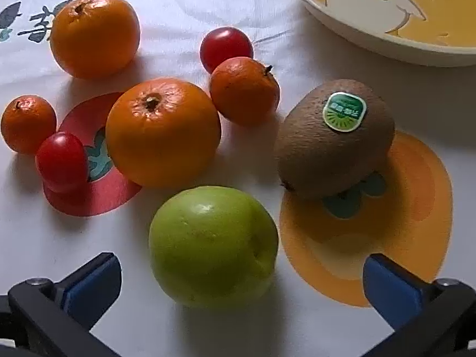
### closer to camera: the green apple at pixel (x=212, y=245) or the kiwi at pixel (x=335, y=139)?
the green apple

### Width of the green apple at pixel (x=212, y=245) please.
roughly 52mm

